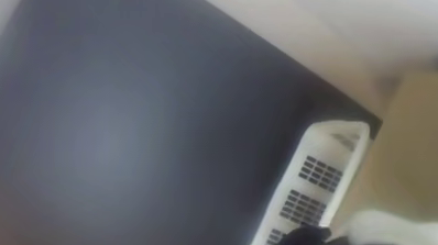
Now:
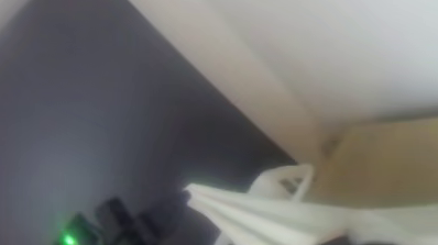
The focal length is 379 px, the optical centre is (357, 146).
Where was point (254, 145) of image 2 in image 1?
[306, 88]
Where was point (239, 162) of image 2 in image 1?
[291, 108]
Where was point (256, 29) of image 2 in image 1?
out of view
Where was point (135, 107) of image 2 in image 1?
[171, 69]
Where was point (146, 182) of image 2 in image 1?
[195, 146]
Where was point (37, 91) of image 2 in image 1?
[63, 76]
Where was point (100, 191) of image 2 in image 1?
[149, 157]
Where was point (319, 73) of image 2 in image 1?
[369, 15]
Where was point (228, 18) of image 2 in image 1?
out of view
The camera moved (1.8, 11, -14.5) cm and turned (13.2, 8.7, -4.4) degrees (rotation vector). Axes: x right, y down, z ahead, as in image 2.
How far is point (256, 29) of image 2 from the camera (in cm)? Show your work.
In image 1: out of view, so can't triangulate
Depth ≈ 119.2 cm
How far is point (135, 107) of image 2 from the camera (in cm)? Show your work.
In image 1: (171, 69)
Lens distortion: too large to triangulate
Depth ≈ 153.6 cm
